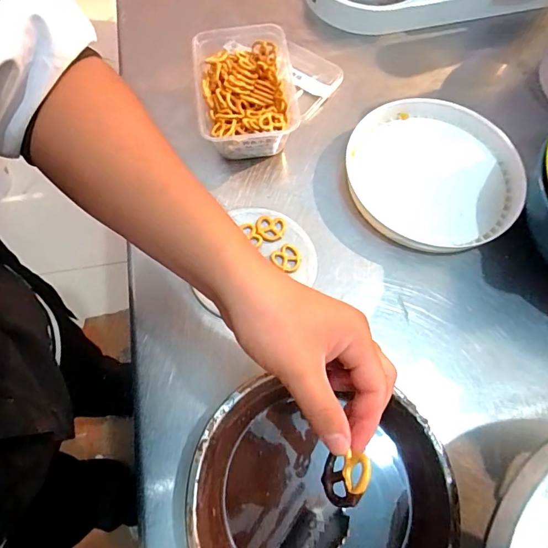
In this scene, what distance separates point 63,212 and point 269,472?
1.355m

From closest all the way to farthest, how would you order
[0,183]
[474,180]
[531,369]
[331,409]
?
[331,409] → [531,369] → [474,180] → [0,183]

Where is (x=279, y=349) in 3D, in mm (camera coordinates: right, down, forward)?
(3, 41, 223)

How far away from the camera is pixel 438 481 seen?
0.358m

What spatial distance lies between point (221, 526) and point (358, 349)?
20.4 cm

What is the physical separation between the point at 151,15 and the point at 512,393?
698 millimetres

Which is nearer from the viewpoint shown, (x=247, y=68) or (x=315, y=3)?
(x=247, y=68)

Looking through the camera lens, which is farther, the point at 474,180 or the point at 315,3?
the point at 315,3

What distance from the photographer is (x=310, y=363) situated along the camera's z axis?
222 mm

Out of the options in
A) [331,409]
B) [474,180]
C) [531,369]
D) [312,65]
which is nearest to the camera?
[331,409]

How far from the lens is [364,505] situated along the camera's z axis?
362mm

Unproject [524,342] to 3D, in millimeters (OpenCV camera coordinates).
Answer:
(265, 73, 440)

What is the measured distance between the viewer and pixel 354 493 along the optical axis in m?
0.216

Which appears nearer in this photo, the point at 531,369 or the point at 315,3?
the point at 531,369

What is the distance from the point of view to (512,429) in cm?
39.6

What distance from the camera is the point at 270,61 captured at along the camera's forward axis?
52.4cm

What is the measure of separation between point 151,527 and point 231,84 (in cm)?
48.2

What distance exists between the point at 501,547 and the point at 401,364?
189 millimetres

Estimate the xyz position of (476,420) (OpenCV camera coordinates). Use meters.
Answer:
(0.198, 0.143, 0.407)

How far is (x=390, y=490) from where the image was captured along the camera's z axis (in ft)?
1.197

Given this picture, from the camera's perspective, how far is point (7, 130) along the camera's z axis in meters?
0.261

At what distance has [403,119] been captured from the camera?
1.770ft

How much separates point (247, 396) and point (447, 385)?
21.1 cm
